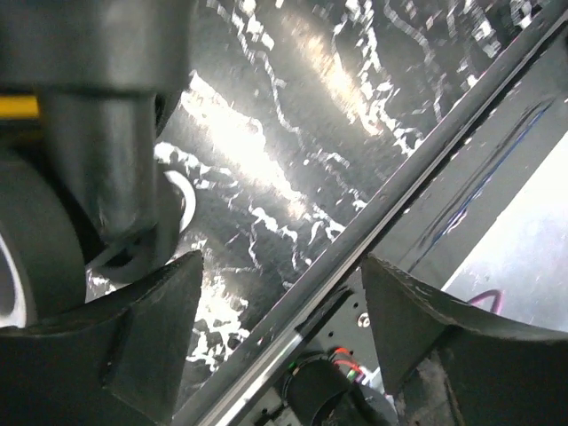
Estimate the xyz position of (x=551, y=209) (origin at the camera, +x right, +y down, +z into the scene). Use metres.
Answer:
(0.386, -0.009, 0.496)

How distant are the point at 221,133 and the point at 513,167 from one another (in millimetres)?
378

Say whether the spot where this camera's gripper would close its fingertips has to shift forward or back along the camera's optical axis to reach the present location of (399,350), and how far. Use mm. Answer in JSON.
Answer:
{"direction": "back", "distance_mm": 47}

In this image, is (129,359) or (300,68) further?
(300,68)

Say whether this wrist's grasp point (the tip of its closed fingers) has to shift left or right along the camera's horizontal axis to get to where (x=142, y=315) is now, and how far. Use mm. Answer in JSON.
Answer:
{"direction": "left", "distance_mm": 35}

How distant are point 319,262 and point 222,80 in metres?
0.191

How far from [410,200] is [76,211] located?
0.344 metres

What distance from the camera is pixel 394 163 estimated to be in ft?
1.189

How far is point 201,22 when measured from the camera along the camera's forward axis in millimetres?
259

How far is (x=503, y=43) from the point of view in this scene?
1.290 feet

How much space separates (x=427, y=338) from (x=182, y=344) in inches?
3.29

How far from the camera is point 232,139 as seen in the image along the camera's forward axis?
0.287 meters

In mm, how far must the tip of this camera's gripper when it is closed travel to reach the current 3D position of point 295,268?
192

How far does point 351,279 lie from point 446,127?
7.86 inches

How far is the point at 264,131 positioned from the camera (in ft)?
0.974

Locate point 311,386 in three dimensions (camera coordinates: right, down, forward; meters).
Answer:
(0.025, 0.157, 0.318)

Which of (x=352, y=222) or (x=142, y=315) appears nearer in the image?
(x=142, y=315)

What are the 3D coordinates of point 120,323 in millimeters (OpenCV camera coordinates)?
(-37, 24, 77)

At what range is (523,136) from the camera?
1.429 ft

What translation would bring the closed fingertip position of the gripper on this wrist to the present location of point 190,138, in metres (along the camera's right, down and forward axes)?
(-0.073, -0.081, 0.123)

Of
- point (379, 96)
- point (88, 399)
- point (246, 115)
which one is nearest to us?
point (88, 399)

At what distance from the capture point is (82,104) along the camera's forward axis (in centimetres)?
9.4

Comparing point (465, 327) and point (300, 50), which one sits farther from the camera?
point (300, 50)

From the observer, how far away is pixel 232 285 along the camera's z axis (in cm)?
31.3

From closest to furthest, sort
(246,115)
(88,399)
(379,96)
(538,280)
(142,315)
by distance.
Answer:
(88,399) → (142,315) → (246,115) → (379,96) → (538,280)

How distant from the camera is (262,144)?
298 millimetres

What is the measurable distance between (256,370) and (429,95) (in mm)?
337
